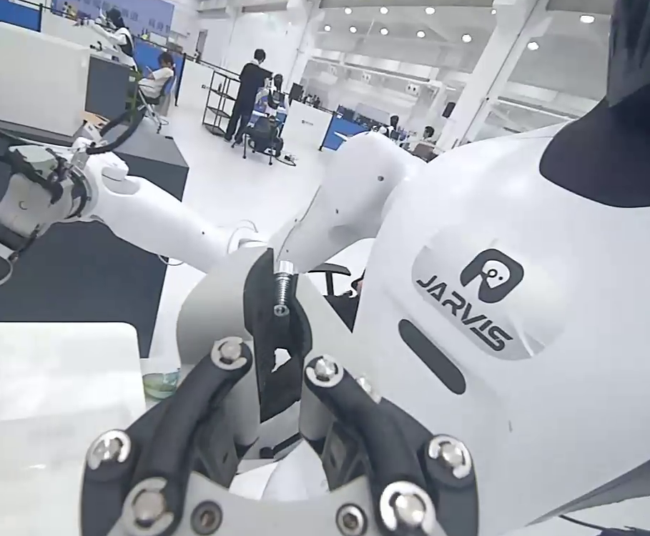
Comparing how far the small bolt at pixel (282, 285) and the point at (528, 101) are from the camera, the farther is the point at (528, 101).
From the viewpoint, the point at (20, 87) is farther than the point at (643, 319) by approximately 616 millimeters.
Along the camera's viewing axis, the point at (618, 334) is 193 millimeters out.
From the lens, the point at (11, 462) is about 383 millimeters away.
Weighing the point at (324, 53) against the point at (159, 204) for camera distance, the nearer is the point at (159, 204).
